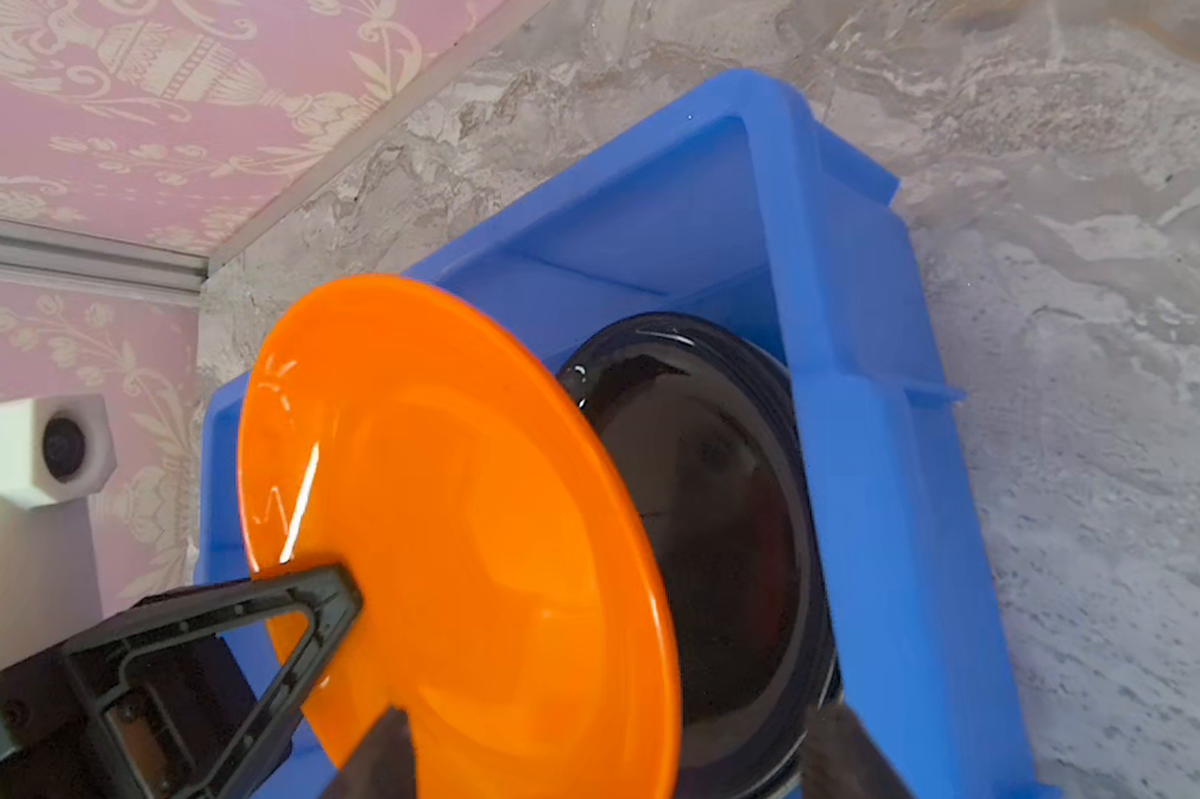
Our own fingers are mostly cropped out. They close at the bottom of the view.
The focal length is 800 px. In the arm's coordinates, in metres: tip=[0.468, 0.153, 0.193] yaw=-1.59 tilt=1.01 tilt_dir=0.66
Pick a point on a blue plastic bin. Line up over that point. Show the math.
Blue plastic bin: pixel (674, 217)
Where the gripper would land: (910, 676)
Gap right in the picture ~ -0.078 m
Gap up in the picture ~ 0.113 m
Picture right, in the arm's axes = (cos(yaw), sin(yaw)) = (cos(-1.59), sin(-1.59)) = (-0.019, -1.000)
Picture up, in the arm's axes = (-sin(yaw), cos(yaw)) = (1.000, -0.019)
Move = gap right * picture right + gap up * picture up = -0.078 * (-0.019, -1.000) + 0.113 * (1.000, -0.019) = (0.114, 0.076) m
Target = tip + move = (0.468, 0.153) + (0.114, 0.076) = (0.582, 0.229) m
Length of the move = sqrt(0.114**2 + 0.076**2) = 0.137 m
Lined up already (within 0.02 m)? 0.137 >= 0.02, so no
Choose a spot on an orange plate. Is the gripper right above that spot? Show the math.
Orange plate: pixel (421, 460)
Where the gripper would land: (910, 676)
Gap right in the picture ~ -0.113 m
Gap up in the picture ~ 0.041 m
Picture right, in the arm's axes = (cos(yaw), sin(yaw)) = (cos(-1.59), sin(-1.59)) = (-0.019, -1.000)
Picture up, in the arm's axes = (-sin(yaw), cos(yaw)) = (1.000, -0.019)
Move = gap right * picture right + gap up * picture up = -0.113 * (-0.019, -1.000) + 0.041 * (1.000, -0.019) = (0.043, 0.112) m
Target = tip + move = (0.468, 0.153) + (0.043, 0.112) = (0.511, 0.265) m
Length of the move = sqrt(0.043**2 + 0.112**2) = 0.120 m
Lined up (within 0.02 m)? 0.120 >= 0.02, so no
